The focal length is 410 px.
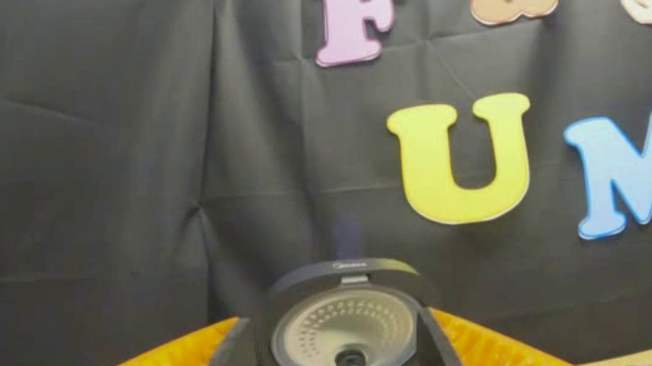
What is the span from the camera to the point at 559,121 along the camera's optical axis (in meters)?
0.82

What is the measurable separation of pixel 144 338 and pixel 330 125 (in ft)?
2.56

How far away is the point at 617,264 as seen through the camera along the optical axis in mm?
717

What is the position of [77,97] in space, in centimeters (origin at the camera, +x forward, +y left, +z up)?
(77.2, 57.0, 19.4)

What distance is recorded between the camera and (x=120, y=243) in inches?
33.16

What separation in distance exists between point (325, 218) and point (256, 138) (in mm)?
318

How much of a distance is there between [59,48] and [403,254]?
3.142 ft

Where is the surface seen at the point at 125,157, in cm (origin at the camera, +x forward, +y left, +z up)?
(89.1, 48.7, 5.1)

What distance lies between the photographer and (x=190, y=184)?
107.6 cm

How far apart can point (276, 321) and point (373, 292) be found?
5.22 inches

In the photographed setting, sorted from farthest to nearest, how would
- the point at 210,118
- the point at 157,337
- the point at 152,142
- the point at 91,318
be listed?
the point at 210,118
the point at 152,142
the point at 157,337
the point at 91,318

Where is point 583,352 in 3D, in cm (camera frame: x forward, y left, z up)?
(71.5, -57.3, -48.1)

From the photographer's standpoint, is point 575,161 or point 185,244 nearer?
point 575,161

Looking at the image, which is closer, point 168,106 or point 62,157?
point 62,157

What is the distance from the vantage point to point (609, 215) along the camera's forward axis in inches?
29.18

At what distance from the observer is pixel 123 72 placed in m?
0.91

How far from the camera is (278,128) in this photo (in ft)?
3.56

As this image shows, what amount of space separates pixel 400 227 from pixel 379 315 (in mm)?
411

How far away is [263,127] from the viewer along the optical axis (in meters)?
1.11

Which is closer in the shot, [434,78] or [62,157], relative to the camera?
[62,157]

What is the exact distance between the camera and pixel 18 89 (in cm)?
62.7

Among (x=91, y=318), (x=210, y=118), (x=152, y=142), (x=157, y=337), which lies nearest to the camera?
(x=91, y=318)

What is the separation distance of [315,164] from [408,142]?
9.67 inches
